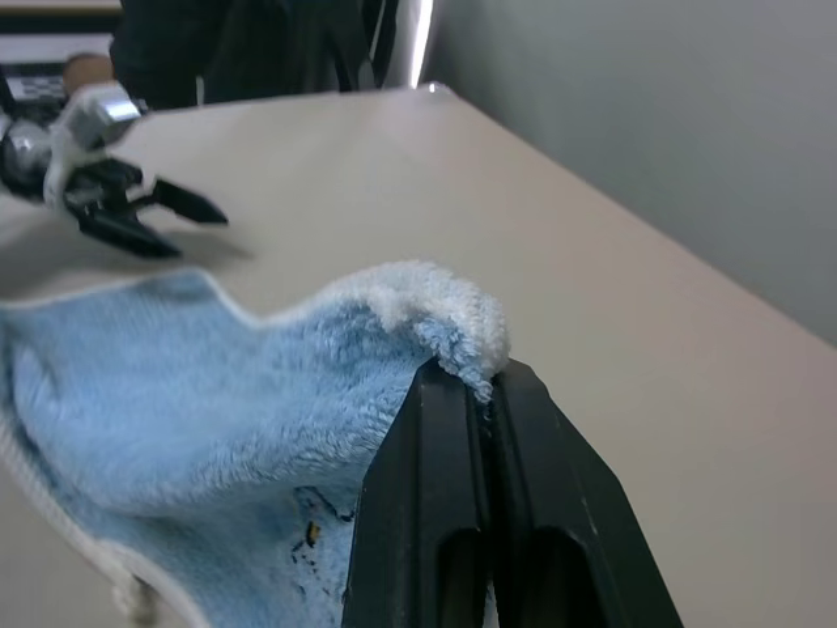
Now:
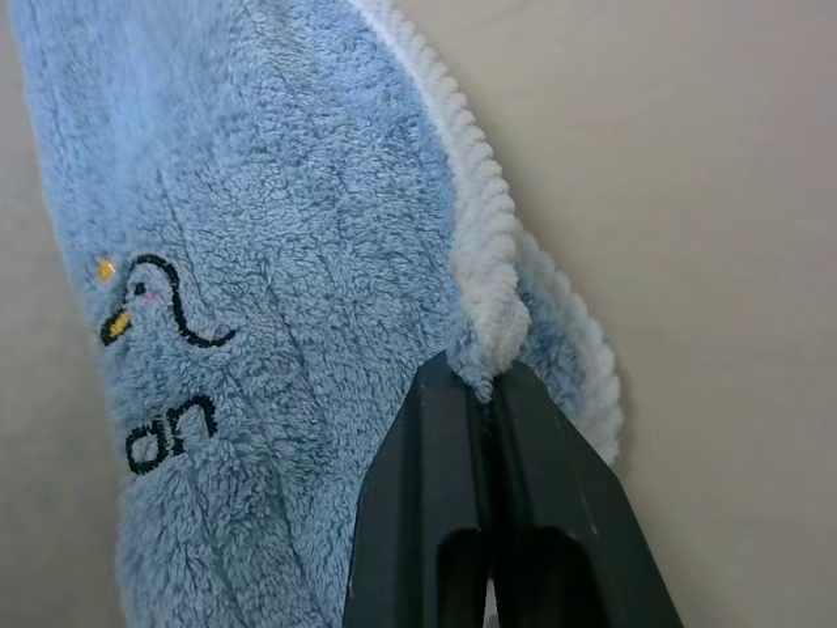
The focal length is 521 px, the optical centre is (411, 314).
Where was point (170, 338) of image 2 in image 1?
out of view
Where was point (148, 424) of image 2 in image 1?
out of view
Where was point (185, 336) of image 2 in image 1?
out of view
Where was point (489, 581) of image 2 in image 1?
on the gripper
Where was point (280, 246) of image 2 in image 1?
out of view
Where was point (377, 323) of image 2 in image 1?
out of view
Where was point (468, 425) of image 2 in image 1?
on the gripper
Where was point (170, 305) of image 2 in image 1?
out of view
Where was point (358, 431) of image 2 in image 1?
out of view
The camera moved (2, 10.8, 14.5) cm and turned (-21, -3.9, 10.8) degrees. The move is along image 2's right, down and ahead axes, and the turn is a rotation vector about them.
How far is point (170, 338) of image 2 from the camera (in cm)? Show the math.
In image 1: out of view, so can't triangulate
Estimated depth ≈ 11.9 cm
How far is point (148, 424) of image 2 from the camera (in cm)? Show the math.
In image 1: out of view, so can't triangulate
Estimated depth ≈ 11.1 cm
